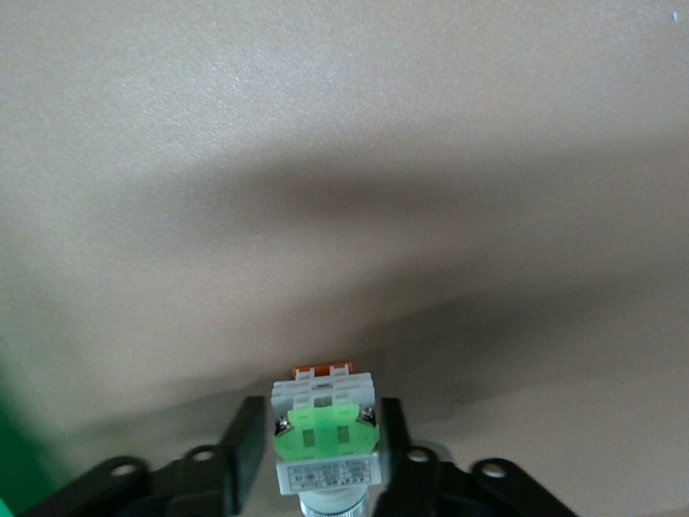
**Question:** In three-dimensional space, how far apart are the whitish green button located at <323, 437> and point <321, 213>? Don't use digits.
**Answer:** Seventy-four millimetres.

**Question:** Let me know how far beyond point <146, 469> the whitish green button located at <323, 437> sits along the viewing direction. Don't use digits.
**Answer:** Twenty-five millimetres.

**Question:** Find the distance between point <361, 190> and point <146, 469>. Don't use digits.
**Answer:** One hundred four millimetres.

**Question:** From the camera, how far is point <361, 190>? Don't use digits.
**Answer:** One hundred forty-two millimetres.

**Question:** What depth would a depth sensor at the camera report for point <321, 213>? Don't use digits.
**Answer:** One hundred forty-four millimetres.

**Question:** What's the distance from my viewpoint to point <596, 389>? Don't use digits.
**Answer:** One hundred seventy-five millimetres.

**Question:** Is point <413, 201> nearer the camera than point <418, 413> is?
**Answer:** Yes.

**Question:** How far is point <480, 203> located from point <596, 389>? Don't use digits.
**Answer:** Ninety-nine millimetres.

